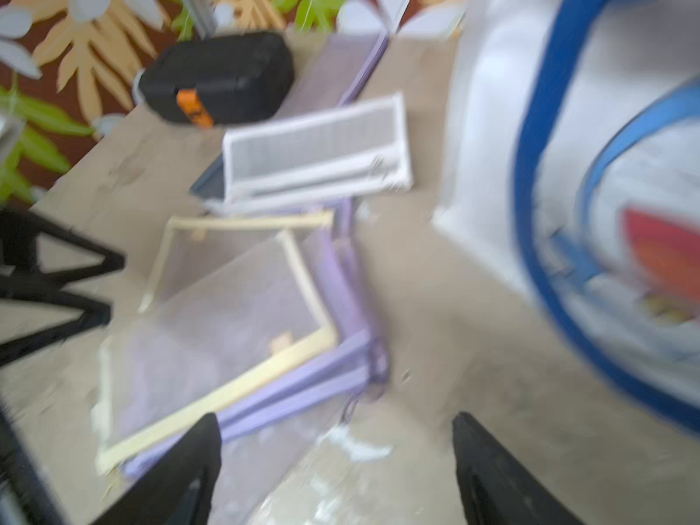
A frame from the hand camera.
So how long's the black plastic case at x=238, y=70 (mm)? Tell me briefly.
247 millimeters end to end.
Before I pick it up, is the black plastic case at x=238, y=70 wider than 59 millimeters? Answer yes or no.
Yes
What distance separates the black plastic case at x=238, y=70 from the camera (mm)? Tell me briefly.
Roughly 419 millimeters.
